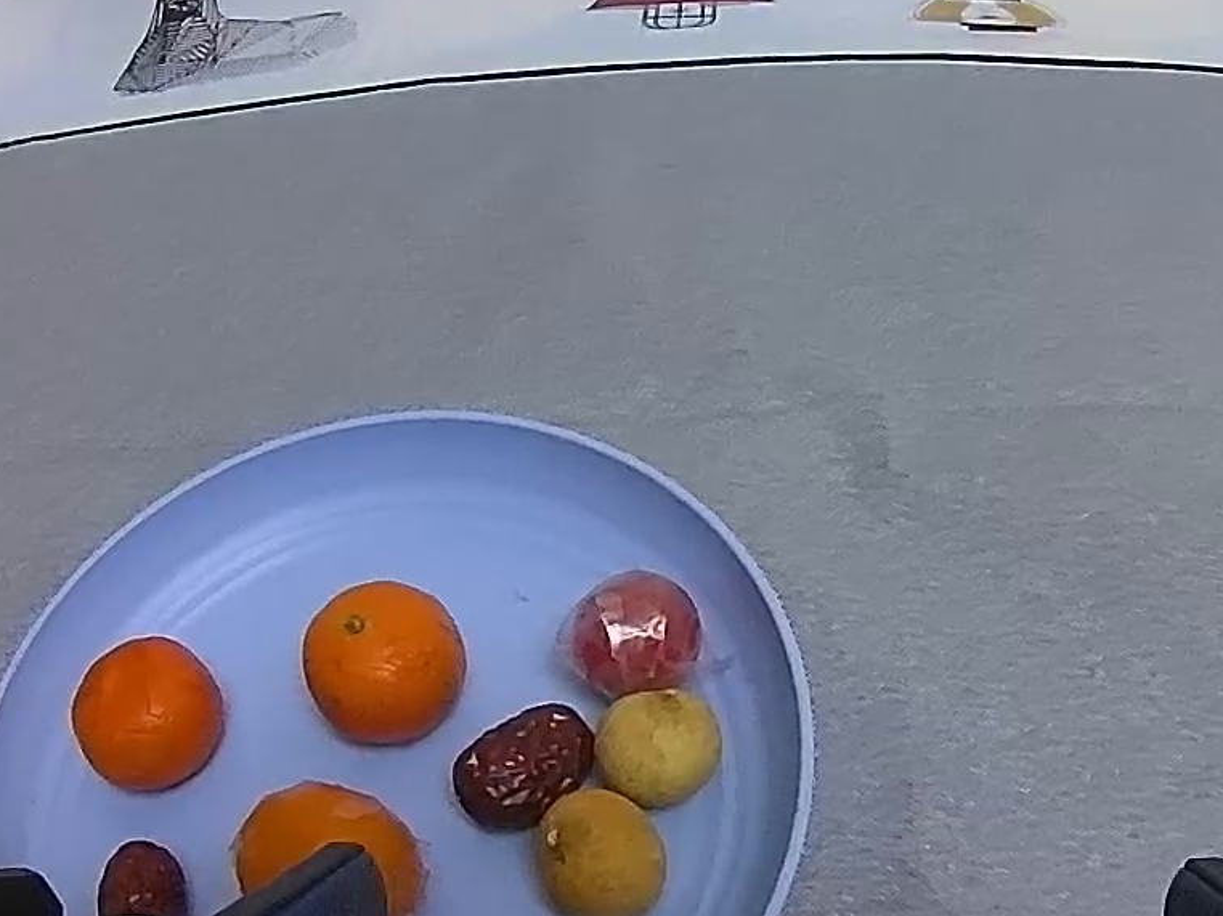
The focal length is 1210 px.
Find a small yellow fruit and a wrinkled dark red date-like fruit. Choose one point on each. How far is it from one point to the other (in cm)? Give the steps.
Small yellow fruit: pixel (594, 839), depth ≈ 23.4 cm
Wrinkled dark red date-like fruit: pixel (532, 761), depth ≈ 25.2 cm
Offset across the image ≈ 2.1 cm
Depth offset = 25.2 − 23.4 = 1.8 cm
Straight-line distance = √(offset across the image² + depth offset²) = √(2.1² + 1.8²) = 2.8 cm
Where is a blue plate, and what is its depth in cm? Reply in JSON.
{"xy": [496, 514], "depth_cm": 30.6}
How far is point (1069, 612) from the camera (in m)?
0.296
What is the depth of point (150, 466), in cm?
33.4
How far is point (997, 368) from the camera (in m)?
0.350
